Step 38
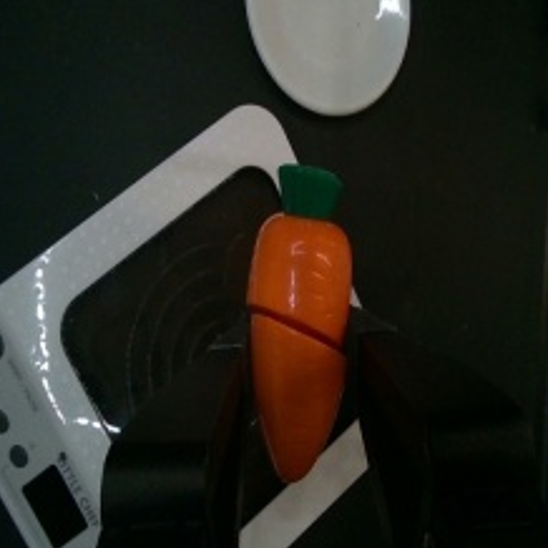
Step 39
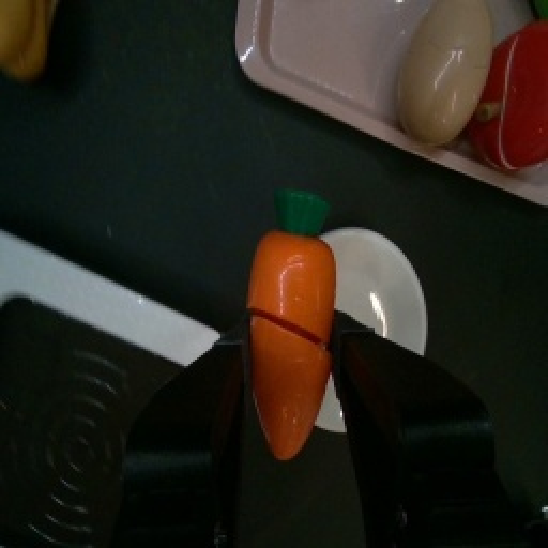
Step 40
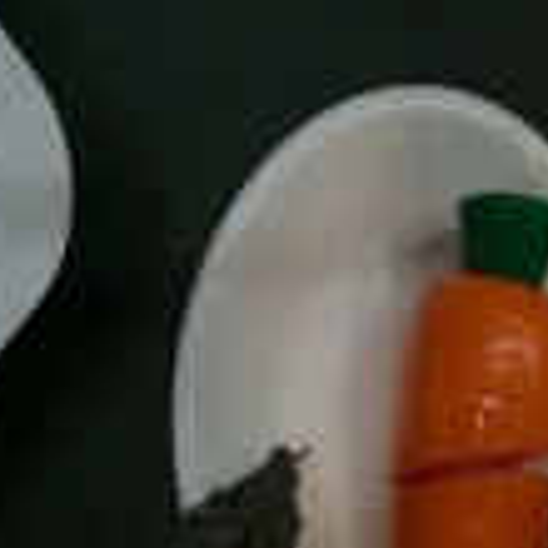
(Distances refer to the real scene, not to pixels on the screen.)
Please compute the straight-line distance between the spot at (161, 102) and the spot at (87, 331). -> ~38 millimeters
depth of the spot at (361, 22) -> ~168 millimeters
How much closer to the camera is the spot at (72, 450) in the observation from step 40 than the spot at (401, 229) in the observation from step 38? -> 88 millimeters
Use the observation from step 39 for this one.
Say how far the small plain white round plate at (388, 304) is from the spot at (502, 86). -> ~110 millimeters
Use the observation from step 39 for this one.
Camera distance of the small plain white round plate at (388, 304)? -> ~223 millimeters
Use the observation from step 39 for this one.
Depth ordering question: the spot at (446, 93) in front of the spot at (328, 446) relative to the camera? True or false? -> True
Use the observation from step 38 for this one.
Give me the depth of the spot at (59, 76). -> ~212 millimeters
